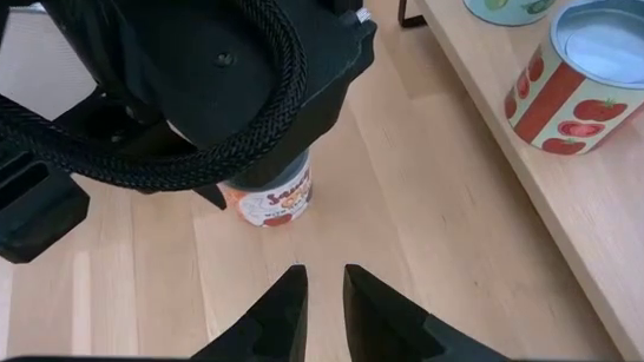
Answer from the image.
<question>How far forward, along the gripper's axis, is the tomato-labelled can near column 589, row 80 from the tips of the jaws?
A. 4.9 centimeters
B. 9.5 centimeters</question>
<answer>B.</answer>
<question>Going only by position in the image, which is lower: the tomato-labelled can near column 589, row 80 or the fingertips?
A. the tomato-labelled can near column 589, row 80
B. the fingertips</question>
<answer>B.</answer>
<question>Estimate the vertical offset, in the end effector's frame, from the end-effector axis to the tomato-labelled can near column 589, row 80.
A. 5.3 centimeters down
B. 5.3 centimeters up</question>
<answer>B.</answer>
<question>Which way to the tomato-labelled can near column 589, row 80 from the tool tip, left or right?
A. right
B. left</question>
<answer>A.</answer>
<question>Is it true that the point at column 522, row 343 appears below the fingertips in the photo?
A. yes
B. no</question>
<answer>A.</answer>
